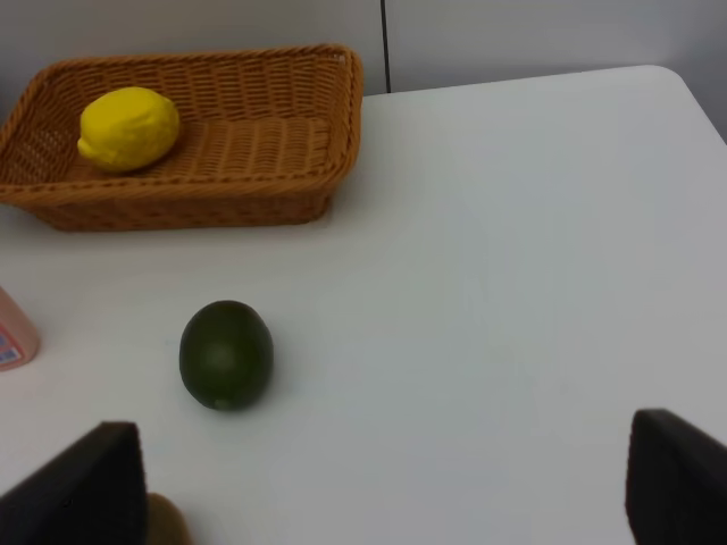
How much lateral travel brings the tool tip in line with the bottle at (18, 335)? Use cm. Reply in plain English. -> That's 22.8 centimetres left.
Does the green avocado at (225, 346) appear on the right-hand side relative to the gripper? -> no
